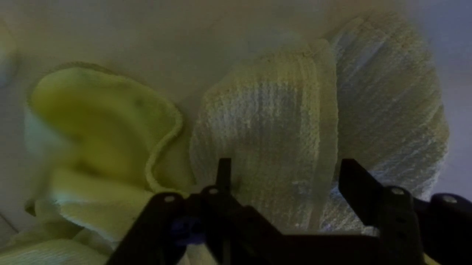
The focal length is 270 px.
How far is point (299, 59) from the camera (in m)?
0.152
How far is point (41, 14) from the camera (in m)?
0.204
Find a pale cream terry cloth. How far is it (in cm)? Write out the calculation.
Pixel: (107, 139)
Edges: (46, 164), (190, 189)
Apparent size = sqrt((190 - 46)^2 + (189 - 164)^2) = 146 px
True size: about 10.8 cm
Depth = focal length * true size / apparent size = 270 * 10.8 / 146 = 20.0 cm
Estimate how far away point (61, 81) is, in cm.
19.9
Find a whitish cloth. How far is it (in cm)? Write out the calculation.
Pixel: (266, 125)
Edges: (192, 135), (336, 135)
Apparent size = 336 - 192 = 144 px
True size: about 8.5 cm
Depth = focal length * true size / apparent size = 270 * 8.5 / 144 = 15.9 cm
